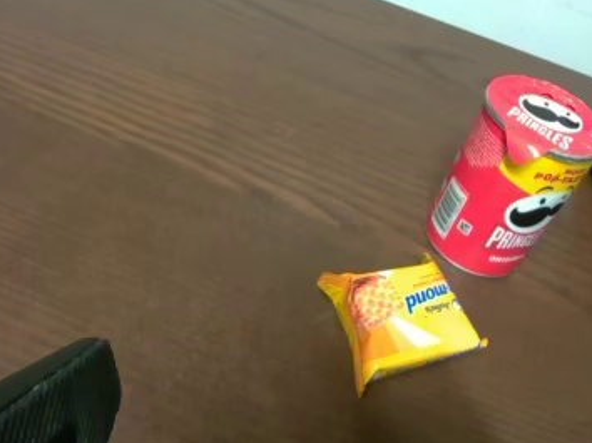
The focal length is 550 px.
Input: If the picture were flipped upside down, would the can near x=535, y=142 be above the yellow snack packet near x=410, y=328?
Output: No
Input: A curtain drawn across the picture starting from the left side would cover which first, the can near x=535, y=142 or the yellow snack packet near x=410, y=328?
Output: The yellow snack packet
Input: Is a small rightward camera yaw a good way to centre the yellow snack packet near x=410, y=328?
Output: Yes
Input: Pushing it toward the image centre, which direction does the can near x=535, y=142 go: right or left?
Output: Left
